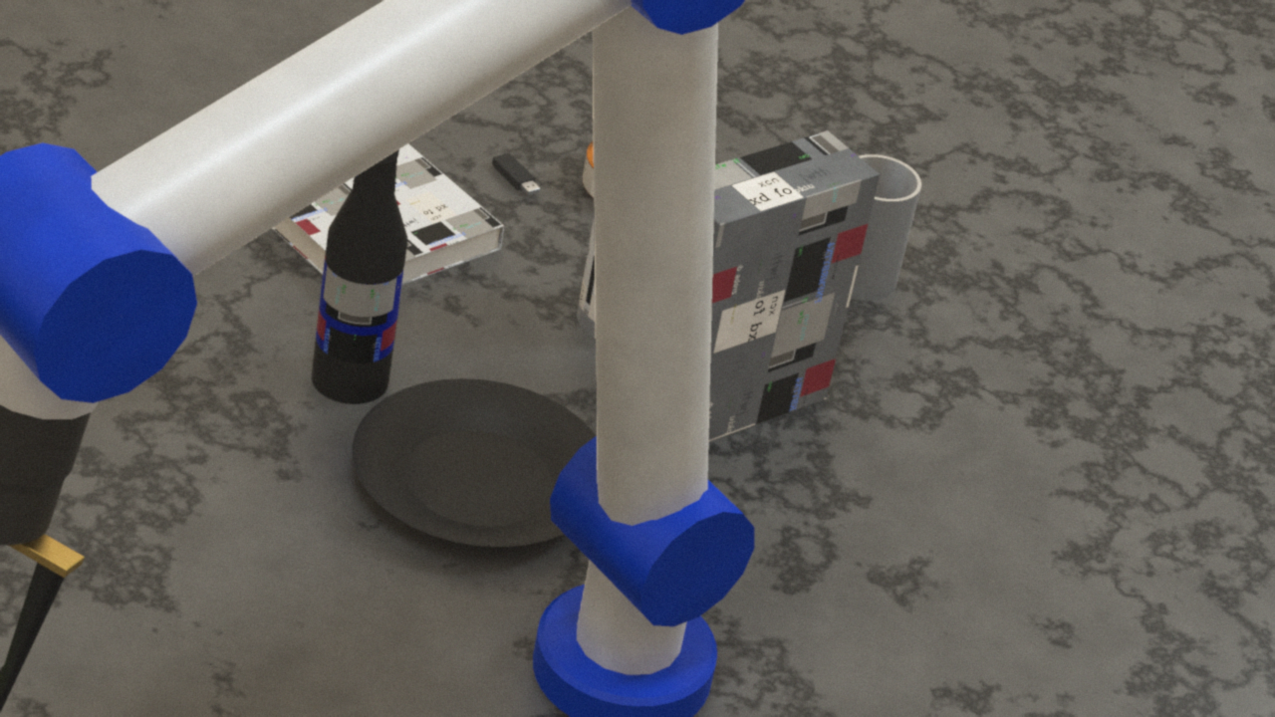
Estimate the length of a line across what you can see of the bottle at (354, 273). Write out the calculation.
Actual size ≈ 5.9 cm
Edges: (323, 270), (402, 280)
Size in pixels = √((402 − 323)² + (280 − 270)²) = 80 px
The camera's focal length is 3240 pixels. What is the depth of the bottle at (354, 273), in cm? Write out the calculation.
Distance from the camera = focal length × actual size ÷ size in pixels = 3240 × 5.9 ÷ 80 = 238.9 cm
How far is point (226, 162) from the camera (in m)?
1.72
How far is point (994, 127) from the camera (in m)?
2.92
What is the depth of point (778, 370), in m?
2.51
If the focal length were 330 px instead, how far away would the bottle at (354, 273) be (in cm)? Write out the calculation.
Distance from the camera = focal length × actual size ÷ size in pixels = 330 × 5.9 ÷ 80 = 24.3 cm
